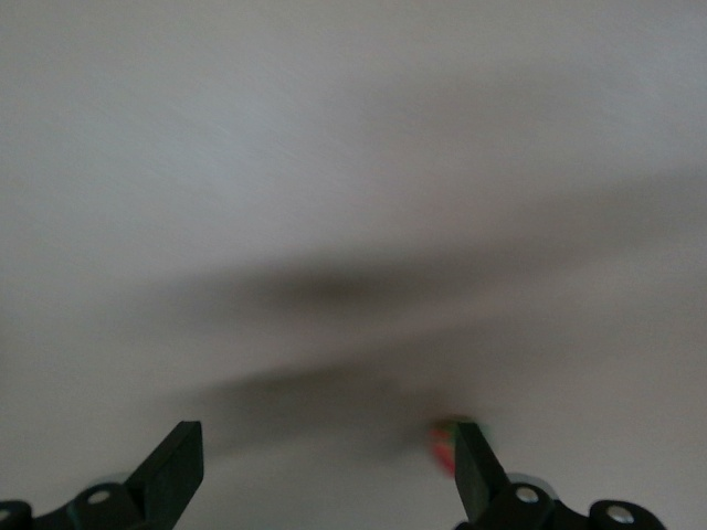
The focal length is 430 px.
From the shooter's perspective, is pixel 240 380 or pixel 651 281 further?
pixel 651 281

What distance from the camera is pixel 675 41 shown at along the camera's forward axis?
0.801ft

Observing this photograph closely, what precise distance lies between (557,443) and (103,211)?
0.955ft

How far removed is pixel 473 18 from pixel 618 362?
8.68 inches

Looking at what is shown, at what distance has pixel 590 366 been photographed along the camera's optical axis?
0.861ft

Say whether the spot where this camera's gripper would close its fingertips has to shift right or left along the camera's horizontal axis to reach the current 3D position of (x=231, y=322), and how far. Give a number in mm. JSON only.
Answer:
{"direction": "left", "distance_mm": 56}

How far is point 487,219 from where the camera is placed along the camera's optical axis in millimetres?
241

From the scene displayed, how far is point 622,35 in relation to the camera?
239 mm

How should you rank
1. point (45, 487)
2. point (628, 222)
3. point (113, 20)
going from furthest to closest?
point (628, 222) > point (45, 487) > point (113, 20)

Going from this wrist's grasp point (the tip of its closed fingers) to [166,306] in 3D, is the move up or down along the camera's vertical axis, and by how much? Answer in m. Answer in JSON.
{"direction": "up", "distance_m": 0.043}

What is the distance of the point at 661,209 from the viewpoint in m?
0.26

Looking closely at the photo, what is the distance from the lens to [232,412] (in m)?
0.23

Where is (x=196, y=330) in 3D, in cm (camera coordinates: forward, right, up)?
(22.4, -8.4, -3.2)

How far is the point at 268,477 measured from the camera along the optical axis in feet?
0.79

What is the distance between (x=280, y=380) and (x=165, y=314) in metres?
0.07

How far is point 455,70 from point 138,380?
0.23 meters

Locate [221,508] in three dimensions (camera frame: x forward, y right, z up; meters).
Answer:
(0.238, -0.076, -0.134)

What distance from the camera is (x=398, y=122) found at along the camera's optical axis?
8.91 inches

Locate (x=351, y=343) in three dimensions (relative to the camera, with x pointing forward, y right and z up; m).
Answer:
(0.237, -0.003, -0.041)

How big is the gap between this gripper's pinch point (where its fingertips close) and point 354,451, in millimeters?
92

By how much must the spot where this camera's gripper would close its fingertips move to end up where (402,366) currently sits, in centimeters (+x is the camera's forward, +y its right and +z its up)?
(7.9, 3.6, 0.8)

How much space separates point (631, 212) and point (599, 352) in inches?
3.43

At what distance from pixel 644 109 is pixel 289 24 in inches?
8.11

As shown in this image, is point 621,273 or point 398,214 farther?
point 621,273

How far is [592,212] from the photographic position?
0.820ft

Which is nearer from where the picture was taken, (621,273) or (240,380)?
(240,380)

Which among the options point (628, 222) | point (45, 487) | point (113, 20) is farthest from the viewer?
point (628, 222)
